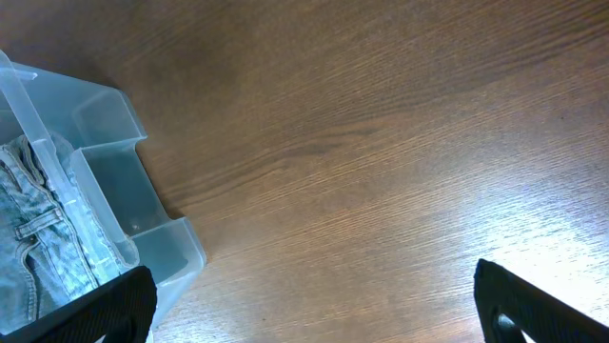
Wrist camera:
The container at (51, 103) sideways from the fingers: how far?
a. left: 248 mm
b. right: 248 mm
a
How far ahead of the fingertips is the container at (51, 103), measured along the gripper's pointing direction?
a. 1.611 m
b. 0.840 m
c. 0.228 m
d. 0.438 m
c
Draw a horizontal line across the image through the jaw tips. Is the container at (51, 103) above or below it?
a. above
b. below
a
